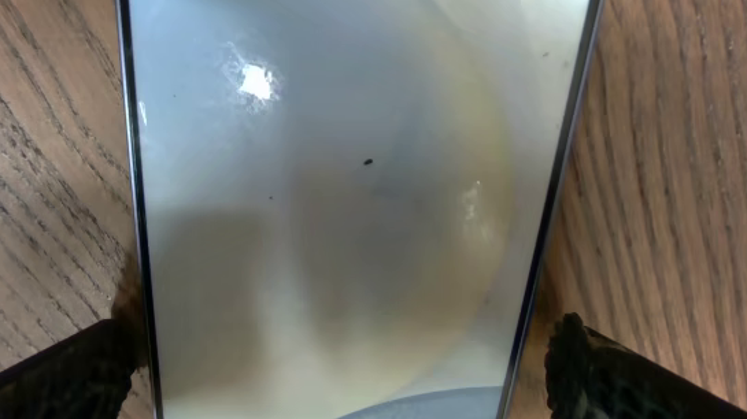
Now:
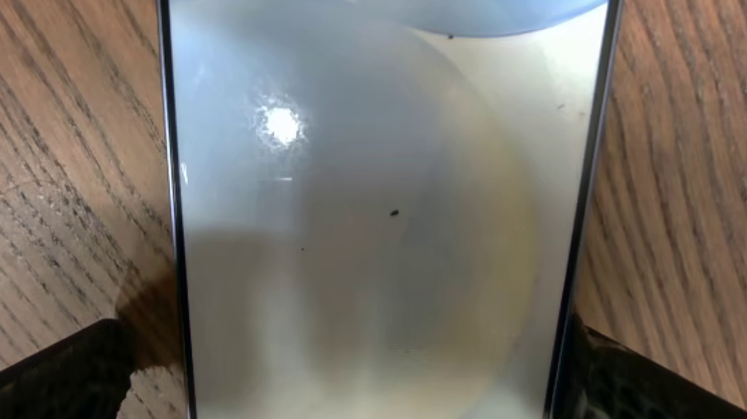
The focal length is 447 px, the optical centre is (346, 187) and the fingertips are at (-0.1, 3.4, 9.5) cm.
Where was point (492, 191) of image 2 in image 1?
[470, 142]
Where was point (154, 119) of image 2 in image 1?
[109, 54]
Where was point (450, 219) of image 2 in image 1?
[425, 170]
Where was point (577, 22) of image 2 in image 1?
out of view
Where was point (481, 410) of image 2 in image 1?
[454, 359]
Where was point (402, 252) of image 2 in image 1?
[375, 204]
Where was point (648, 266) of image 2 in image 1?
[619, 225]
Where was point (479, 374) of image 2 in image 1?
[452, 329]
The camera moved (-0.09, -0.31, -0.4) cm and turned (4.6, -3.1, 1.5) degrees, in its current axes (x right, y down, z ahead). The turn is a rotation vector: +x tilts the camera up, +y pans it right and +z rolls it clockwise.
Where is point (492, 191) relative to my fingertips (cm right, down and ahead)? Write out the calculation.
Match in image 1: (470, 142)
Lens distortion: small
Corrected for the turn = (470, 142) rotated by (-4.6, 3.1, -1.5) degrees = (495, 174)
Disparity in y = 174 - 191 = -17 px
Pixels from centre = 174 - 187 = -13 px
Depth = (focal length * move down - pixels from centre * move ahead) / disparity = (447 * (-0.31) - (-13) * (-0.4)) / (-17) = (-138.57 - 5.2) / (-17) = -143.77 / (-17) = 8.5 cm
Right of the camera = (x - centre x) * depth / focal length = (492 - 346) * 8.5 / 447 = 2.8 cm
Down from the camera = (y - centre y) * depth / focal length = (191 - 187) * 8.5 / 447 = 0.1 cm
From the fingertips = (right, down, depth) - fingertips = (2.8, 0.1, 8.5) - (-0.1, 3.4, 9.5) = (2.9, -3.3, -1.0) cm
Between the fingers? no
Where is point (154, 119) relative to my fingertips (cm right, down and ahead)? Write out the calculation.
Match in image 1: (109, 54)
Lens distortion: small
Corrected for the turn = (109, 54) rotated by (-4.6, 3.1, -1.5) degrees = (141, 101)
Disparity in y = 101 - 119 = -18 px
Pixels from centre = 101 - 187 = -86 px
Depth = (focal length * move down - pixels from centre * move ahead) / disparity = (447 * (-0.31) - (-86) * (-0.4)) / (-18) = (-138.57 - 34.4) / (-18) = -172.97 / (-18) = 9.6 cm
Right of the camera = (x - centre x) * depth / focal length = (154 - 346) * 9.6 / 447 = -4.1 cm
Down from the camera = (y - centre y) * depth / focal length = (119 - 187) * 9.6 / 447 = -1.5 cm
From the fingertips = (right, down, depth) - fingertips = (-4.1, -1.5, 9.6) - (-0.1, 3.4, 9.5) = (-4.0, -4.9, 0.1) cm
Between the fingers? no
